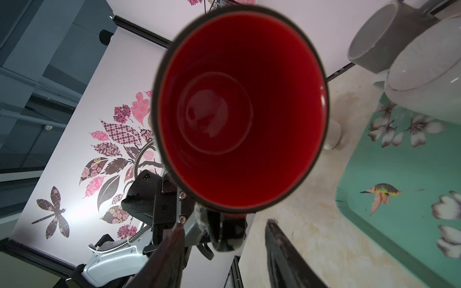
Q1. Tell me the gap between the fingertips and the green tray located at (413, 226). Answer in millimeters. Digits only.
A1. 266

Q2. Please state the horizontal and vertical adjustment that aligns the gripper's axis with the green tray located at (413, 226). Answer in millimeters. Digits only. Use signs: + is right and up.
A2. 237, -95

